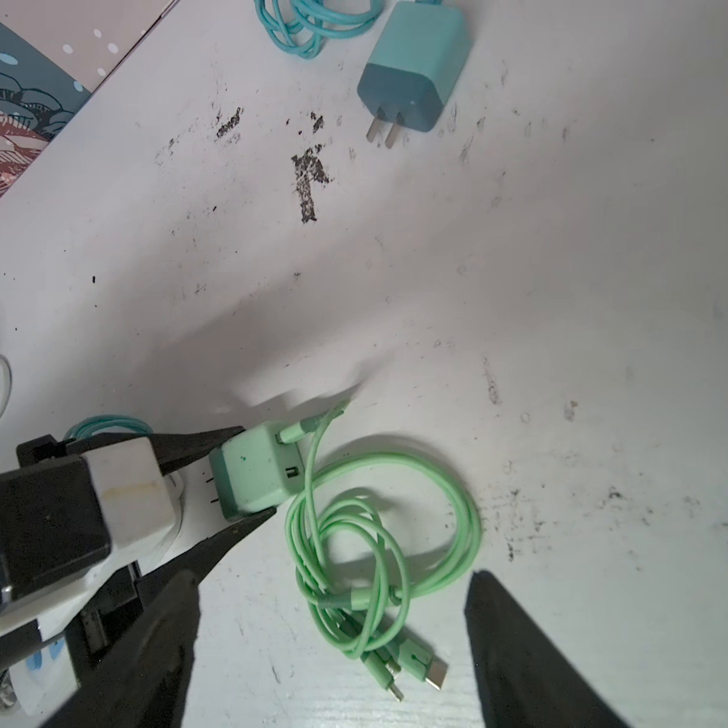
gripper lateral delta to the plug at [419, 54]: right: 44 millimetres
depth of the plug at [419, 54]: 197 millimetres
gripper-frame up/down to the plug at [419, 54]: up: 121 millimetres
